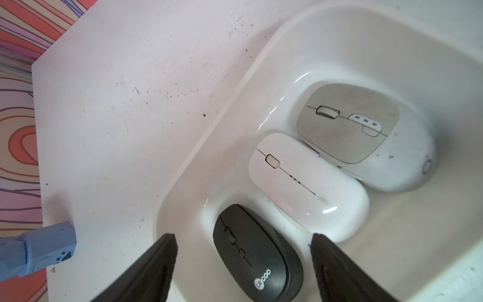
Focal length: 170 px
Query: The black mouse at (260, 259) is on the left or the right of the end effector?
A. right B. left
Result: A
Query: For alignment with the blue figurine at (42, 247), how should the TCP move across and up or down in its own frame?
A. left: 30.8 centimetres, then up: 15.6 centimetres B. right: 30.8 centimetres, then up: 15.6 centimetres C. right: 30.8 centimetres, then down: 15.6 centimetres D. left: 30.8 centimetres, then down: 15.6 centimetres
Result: D
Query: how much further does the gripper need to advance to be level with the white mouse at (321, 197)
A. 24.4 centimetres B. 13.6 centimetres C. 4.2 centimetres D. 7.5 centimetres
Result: C
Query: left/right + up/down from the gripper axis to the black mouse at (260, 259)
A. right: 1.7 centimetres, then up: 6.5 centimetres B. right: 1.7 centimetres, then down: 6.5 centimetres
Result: B
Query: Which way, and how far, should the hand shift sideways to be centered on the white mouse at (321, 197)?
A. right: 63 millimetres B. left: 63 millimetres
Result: A
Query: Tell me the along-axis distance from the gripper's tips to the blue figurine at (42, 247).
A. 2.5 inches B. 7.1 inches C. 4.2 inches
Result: C
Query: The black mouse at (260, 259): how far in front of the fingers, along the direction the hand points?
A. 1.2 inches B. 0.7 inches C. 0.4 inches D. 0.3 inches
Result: A
